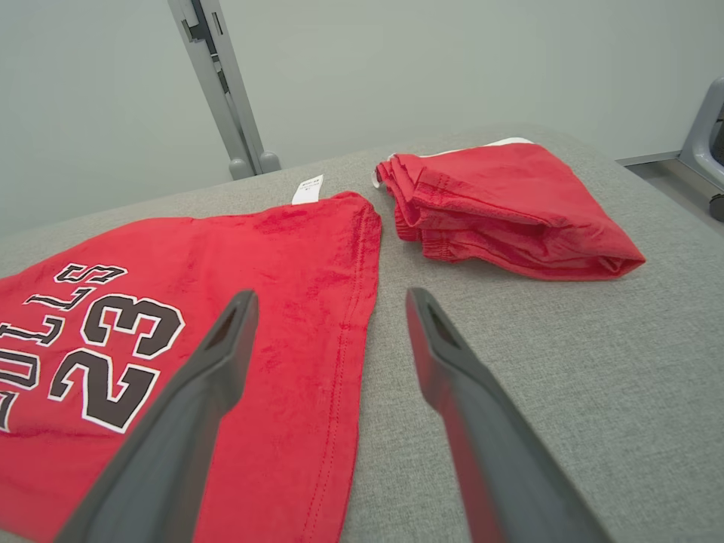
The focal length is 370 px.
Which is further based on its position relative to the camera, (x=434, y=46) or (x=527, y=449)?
(x=434, y=46)

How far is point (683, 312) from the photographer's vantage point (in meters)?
0.249

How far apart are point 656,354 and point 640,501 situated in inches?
3.38

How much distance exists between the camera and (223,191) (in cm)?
43.3

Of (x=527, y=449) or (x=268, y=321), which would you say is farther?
(x=268, y=321)

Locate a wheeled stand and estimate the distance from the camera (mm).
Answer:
(711, 174), 886 mm

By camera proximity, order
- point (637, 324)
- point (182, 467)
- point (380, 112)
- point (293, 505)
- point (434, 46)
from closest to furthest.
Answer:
point (182, 467), point (293, 505), point (637, 324), point (434, 46), point (380, 112)

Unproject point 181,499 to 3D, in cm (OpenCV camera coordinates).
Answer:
(-3.0, 3.8, 5.7)

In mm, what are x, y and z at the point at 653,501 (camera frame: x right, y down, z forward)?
(135, 107, 182)

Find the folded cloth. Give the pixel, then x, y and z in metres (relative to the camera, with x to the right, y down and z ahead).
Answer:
(498, 211), at (0.084, -0.037, 0.241)

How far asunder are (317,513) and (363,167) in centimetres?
34.4

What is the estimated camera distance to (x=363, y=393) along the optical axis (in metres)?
0.224

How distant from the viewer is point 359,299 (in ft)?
0.860

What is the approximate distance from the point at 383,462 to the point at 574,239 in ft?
0.581

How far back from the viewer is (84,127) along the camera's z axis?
67.0 cm

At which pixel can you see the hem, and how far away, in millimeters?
(353, 350), 231 millimeters

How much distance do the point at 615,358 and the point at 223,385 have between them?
233 mm

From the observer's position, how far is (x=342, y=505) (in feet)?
0.589

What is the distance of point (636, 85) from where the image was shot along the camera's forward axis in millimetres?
823

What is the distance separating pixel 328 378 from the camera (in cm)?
22.2
